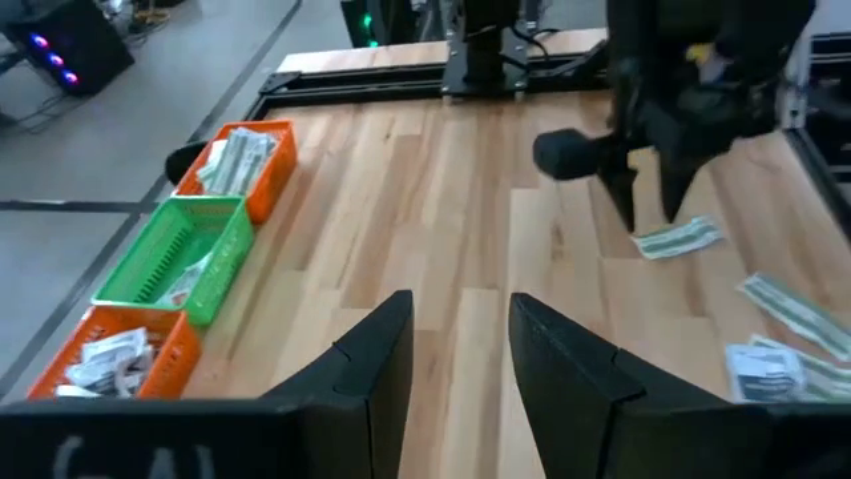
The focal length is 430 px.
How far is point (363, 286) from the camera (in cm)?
45.7
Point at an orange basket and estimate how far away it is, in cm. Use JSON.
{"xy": [173, 338], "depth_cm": 38.9}
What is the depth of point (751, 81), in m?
0.281
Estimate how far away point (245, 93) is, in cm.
255.0
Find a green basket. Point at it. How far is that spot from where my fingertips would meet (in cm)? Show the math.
Where the fingertips would meet: pixel (468, 318), depth ~ 11.0 cm
Green basket: pixel (200, 225), depth ~ 53.4 cm
Ahead = object depth - fingertip depth = 53.4 - 11.0 = 42.4 cm
Right of the fingertips ~ -29.4 cm
Down from the fingertips ~ -4.1 cm
Total distance = sqrt(ahead**2 + right**2 + down**2) = sqrt(42.4**2 + (-29.4)**2 + (-4.1)**2) = 51.8 cm
